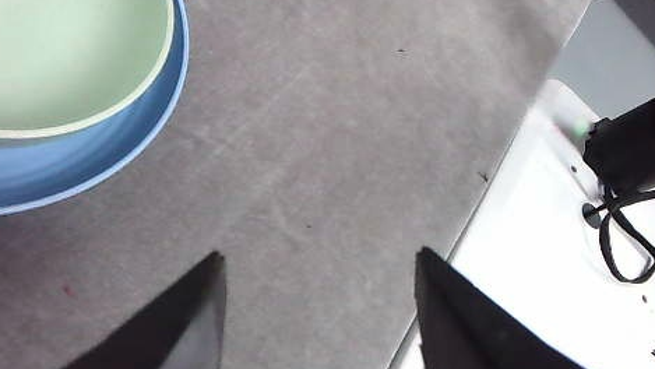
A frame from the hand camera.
<question>Identify whether the green bowl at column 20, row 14 is left or right of the gripper in the image. Tell me briefly.</question>
<answer>The answer is left.</answer>
<question>How far should the end effector advance along its axis to be level with the green bowl? Tell me briefly.</question>
<answer>194 millimetres along the approach axis.</answer>
